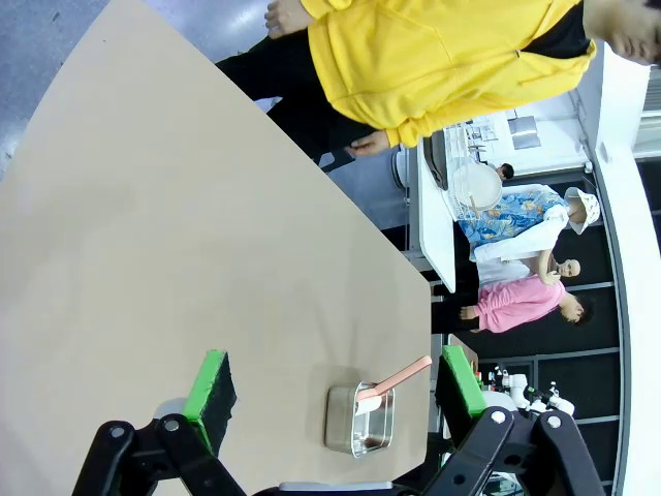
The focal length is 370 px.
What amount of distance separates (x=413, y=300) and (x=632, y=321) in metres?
4.14

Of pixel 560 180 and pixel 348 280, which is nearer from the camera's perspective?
pixel 348 280

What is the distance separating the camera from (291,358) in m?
0.51

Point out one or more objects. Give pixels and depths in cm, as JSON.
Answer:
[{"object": "roller", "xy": [369, 404], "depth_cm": 61.1}]

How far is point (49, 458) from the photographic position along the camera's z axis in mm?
204

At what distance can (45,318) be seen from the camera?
232mm

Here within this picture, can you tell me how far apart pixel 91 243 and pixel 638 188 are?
216.38 inches

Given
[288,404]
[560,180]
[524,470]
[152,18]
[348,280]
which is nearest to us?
[524,470]

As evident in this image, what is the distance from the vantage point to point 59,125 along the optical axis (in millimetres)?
251

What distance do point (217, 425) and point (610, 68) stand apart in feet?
14.35

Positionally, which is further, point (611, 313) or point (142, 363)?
point (611, 313)

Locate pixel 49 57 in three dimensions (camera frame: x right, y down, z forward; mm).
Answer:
(-916, -640, 851)

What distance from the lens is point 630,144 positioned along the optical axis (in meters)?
3.75

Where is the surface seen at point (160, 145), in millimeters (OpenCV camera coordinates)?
(-176, -113, 353)

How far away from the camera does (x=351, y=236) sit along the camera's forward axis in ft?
2.38

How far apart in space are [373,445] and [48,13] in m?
1.57

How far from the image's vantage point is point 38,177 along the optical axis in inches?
9.24

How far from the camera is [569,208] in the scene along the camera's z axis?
5.884ft
